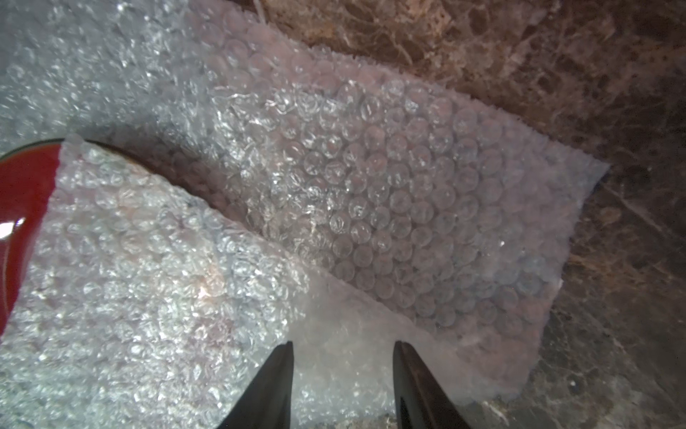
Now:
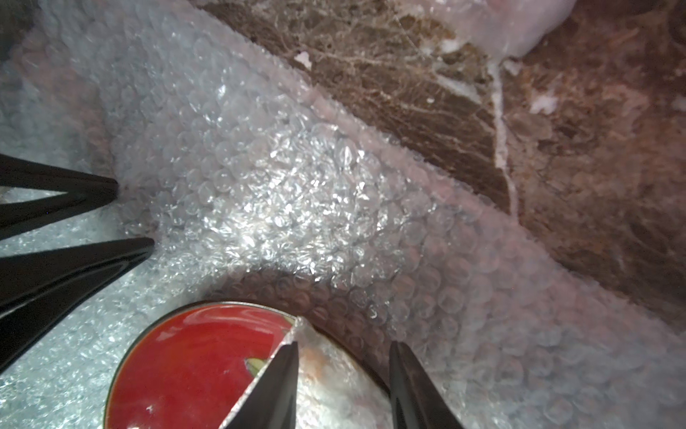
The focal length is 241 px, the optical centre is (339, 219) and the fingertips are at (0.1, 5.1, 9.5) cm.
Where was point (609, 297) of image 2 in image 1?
[338, 56]
